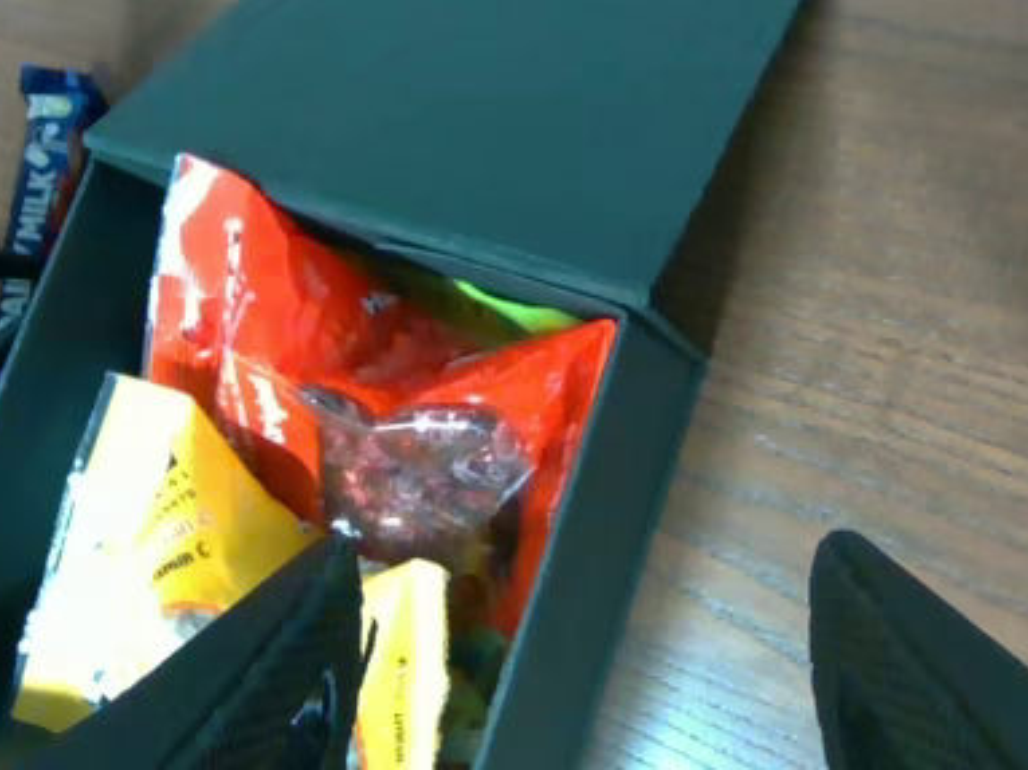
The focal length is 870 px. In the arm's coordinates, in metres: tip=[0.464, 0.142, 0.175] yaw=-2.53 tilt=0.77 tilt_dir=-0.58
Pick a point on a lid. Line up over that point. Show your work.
Lid: pixel (471, 81)
Going straight down, the gripper lands at: (779, 557)
Offset right in the image ≈ -0.079 m
Offset up in the image ≈ 0.140 m
Image right, in the arm's axes = (cos(yaw), sin(yaw)) = (cos(-2.53), sin(-2.53)) = (-0.819, -0.574)
Image up, in the arm's axes = (-sin(yaw), cos(yaw)) = (0.574, -0.819)
Move = offset right * image right + offset up * image up = -0.079 * (-0.819, -0.574) + 0.140 * (0.574, -0.819) = (0.145, -0.069) m
New position = tip + move = (0.464, 0.142) + (0.145, -0.069) = (0.609, 0.073) m
Distance to move = sqrt(0.145^2 + (-0.069)^2) = 0.161 m
Lined up already (within 0.02 m)? 0.161 >= 0.02, so no
